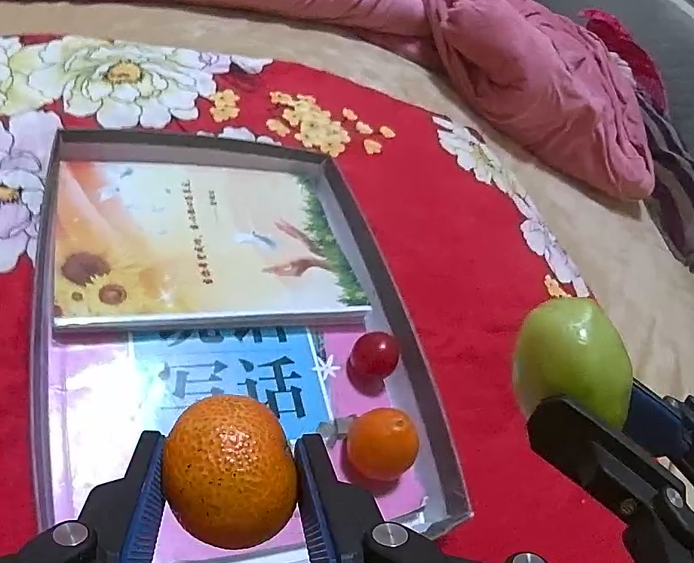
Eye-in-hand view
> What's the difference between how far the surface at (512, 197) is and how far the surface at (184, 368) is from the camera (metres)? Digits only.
0.296
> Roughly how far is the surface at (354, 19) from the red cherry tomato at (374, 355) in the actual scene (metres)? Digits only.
0.621
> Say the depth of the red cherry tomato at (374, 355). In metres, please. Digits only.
0.286
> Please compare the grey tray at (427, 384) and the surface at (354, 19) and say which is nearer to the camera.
grey tray at (427, 384)
